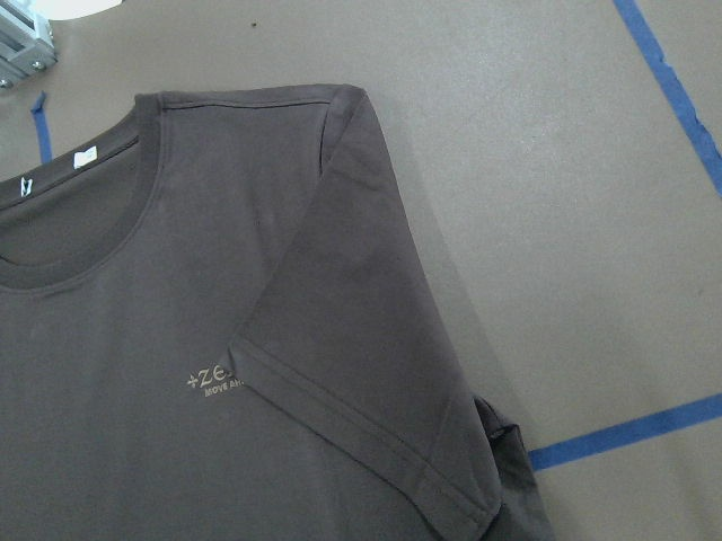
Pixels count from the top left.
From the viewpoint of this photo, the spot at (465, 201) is 30.2 cm away.
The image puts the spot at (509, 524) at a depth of 25.5 cm.
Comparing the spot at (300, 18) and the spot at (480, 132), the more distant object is the spot at (300, 18).
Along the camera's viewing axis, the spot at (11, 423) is 35.0 cm out.
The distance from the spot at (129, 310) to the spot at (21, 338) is 8.8 cm.
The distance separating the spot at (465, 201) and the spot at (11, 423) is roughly 33.2 cm.
